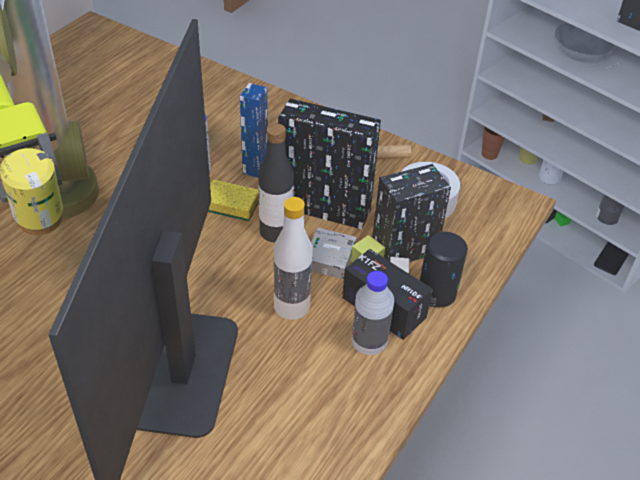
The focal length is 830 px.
- In this picture, how far from the camera is the sponge near <233, 200>? A rough figure will do.
- 5 ft
- If I'm looking through this camera, how far away is the jar near <32, 190>? A rough figure will do.
- 3 ft
- More than 2 ft between the camera and the can near <443, 267>? Answer yes or no.
- yes
- Distance between the can near <443, 267> and the bottle near <274, 184> please
A rough figure will do.
- 1 ft
